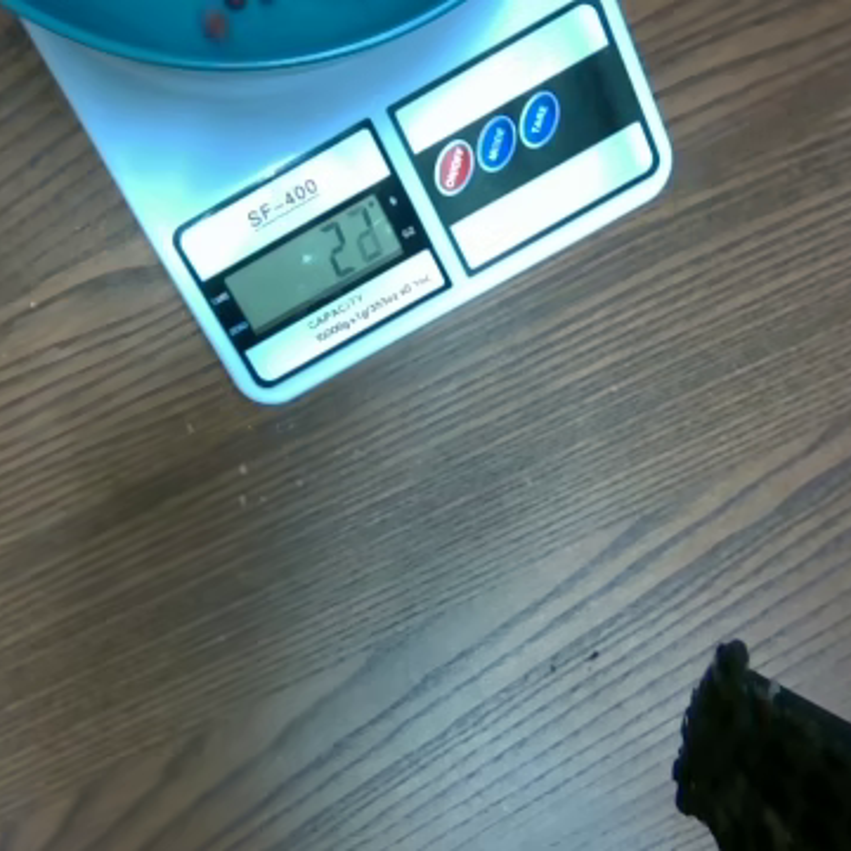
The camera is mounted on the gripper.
Tell me the along-axis distance from the gripper's tips to the white scale at pixel (351,187). (Unit: inches)
The white scale at pixel (351,187): 6.5 inches.
Please report the left/right offset of the white scale at pixel (351,187) from the gripper. (Unit: inches)
Just about 0.2 inches right.
From the wrist camera's point of view, how high or low is the white scale at pixel (351,187) relative to the gripper's aim? (Unit: inches)
Looks like 1.4 inches up.
